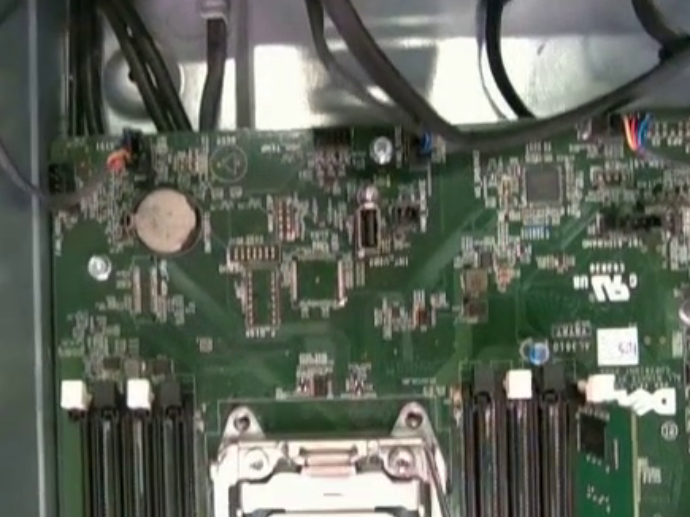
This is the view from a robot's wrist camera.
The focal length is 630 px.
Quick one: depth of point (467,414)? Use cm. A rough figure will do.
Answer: 20 centimetres.
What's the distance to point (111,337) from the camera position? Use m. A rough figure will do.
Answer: 0.20 metres.
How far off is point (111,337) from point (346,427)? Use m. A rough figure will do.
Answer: 0.08 metres.
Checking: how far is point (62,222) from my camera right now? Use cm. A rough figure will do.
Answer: 20 centimetres.
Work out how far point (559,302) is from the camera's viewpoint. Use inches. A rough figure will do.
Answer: 8 inches.
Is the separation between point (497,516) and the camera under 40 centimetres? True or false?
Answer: True.
